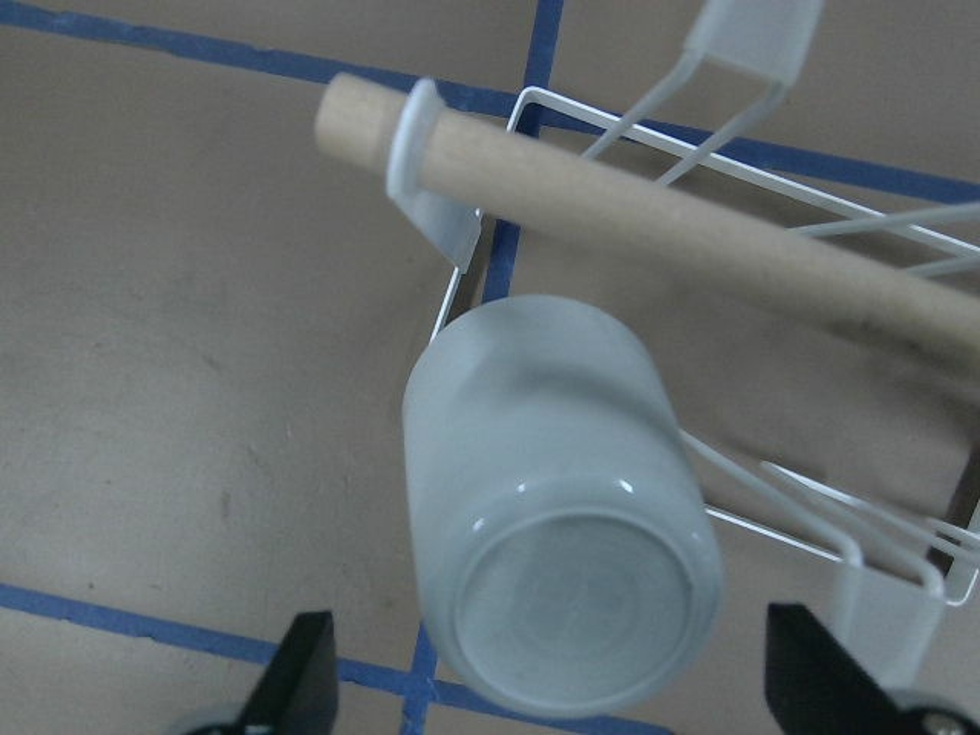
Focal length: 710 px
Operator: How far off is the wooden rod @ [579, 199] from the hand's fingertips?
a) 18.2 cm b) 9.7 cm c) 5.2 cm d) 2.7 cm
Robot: b) 9.7 cm
